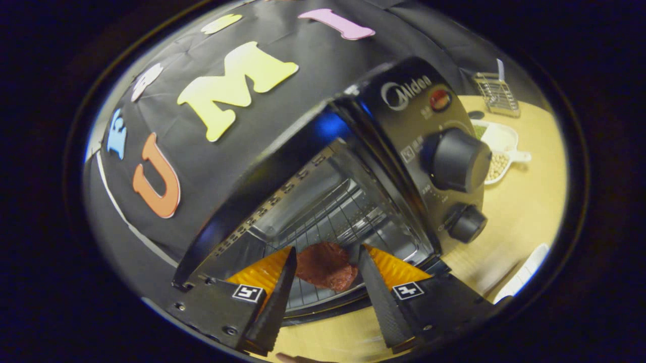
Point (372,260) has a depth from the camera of 10.2 cm.
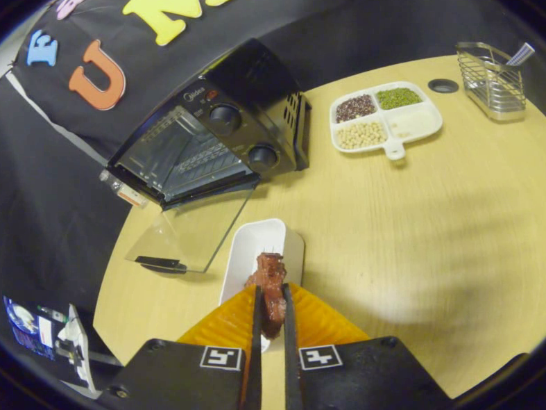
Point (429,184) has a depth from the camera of 19.8 cm.
